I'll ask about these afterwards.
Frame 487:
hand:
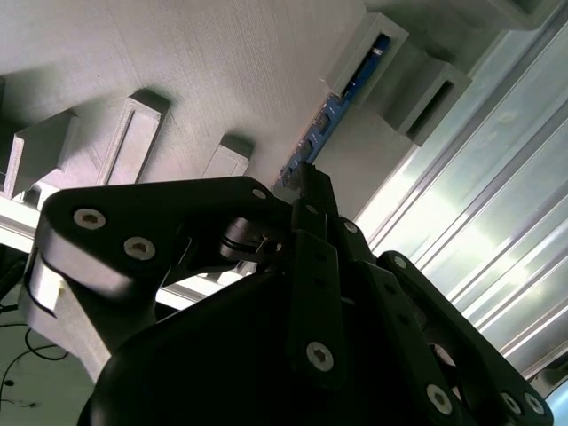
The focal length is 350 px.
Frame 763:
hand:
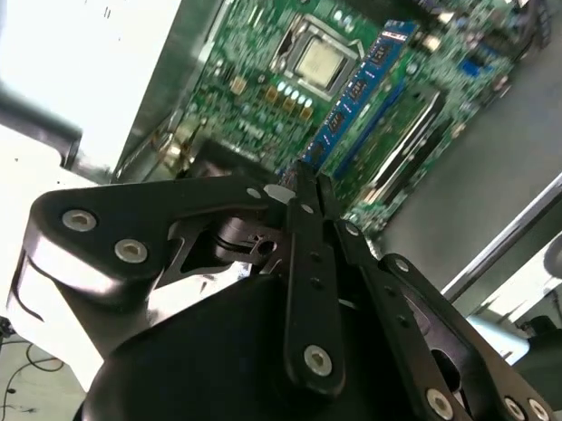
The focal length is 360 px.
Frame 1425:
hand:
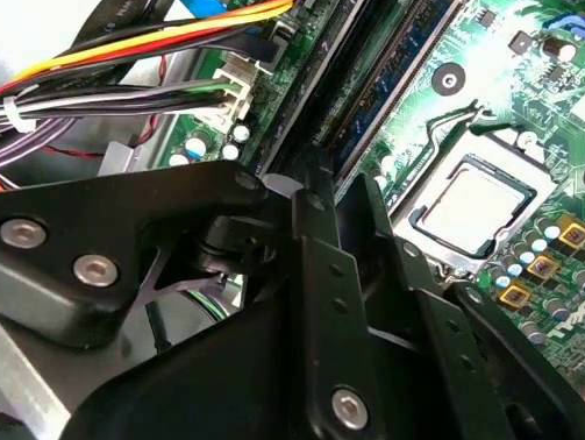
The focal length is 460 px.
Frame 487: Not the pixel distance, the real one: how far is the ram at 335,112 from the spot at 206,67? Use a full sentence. The 3D distance between the ram at 335,112 and the spot at 206,67 comes to 6.6 centimetres.
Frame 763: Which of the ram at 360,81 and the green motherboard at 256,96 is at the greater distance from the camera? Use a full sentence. Between the ram at 360,81 and the green motherboard at 256,96, the object deeper in the scene is the green motherboard.
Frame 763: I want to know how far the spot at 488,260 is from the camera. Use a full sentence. The estimated depth of the spot at 488,260 from the camera is 23.9 centimetres.
